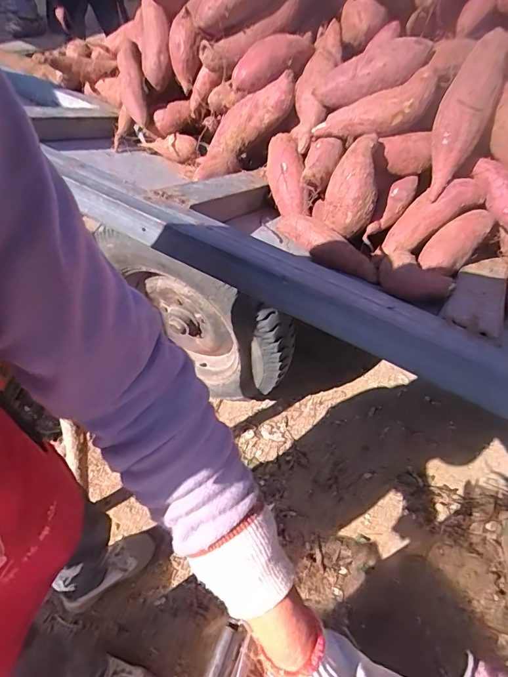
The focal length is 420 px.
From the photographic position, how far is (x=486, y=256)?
1.832ft

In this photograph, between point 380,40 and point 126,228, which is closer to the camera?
point 126,228

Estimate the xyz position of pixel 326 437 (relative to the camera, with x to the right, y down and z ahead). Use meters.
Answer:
(0.228, 0.311, 1.323)

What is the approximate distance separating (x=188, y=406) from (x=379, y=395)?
4.038ft

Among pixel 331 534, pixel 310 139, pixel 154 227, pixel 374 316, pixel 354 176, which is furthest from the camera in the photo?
pixel 331 534

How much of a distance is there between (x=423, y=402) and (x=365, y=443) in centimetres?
26.2

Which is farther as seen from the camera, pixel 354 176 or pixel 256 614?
pixel 354 176

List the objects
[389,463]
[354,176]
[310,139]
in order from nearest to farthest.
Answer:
1. [354,176]
2. [310,139]
3. [389,463]

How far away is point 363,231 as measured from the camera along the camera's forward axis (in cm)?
53.5

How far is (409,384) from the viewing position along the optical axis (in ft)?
4.758

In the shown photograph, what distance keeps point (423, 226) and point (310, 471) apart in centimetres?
88.4

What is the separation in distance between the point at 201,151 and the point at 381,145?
335 mm

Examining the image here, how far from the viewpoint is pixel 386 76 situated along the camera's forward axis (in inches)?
20.42

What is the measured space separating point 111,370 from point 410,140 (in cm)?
48.1

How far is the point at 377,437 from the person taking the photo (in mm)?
1309

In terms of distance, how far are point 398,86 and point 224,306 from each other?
0.612m

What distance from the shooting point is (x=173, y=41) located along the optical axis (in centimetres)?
68.8

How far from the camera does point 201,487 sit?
289 mm

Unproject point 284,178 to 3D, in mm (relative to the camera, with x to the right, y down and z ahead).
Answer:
(41, -216, 565)

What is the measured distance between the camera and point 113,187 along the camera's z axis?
0.459 metres

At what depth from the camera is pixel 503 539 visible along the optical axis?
3.534 ft

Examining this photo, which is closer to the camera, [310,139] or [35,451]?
[35,451]

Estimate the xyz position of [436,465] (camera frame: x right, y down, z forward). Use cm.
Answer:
(53.9, 37.5, 124.1)
